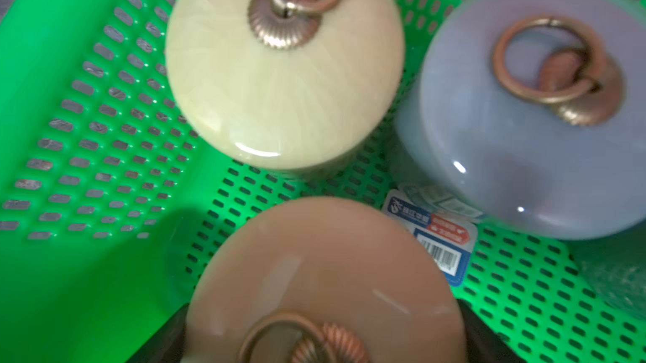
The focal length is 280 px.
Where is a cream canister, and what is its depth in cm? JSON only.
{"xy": [283, 54], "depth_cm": 8.2}
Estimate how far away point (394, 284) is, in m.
0.07
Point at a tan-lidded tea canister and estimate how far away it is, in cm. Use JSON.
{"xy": [325, 282], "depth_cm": 6.7}
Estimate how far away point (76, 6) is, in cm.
9.3
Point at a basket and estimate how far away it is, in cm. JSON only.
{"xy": [9, 282], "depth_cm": 10.0}
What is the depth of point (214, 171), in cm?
17.3
